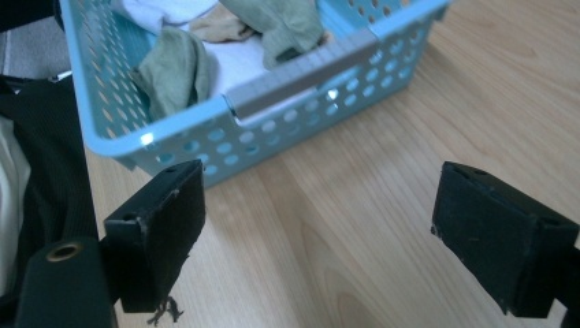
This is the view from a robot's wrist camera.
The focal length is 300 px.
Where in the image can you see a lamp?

I can't tell, because I don't see any lamp.

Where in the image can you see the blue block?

This photo doesn't show any blue block.

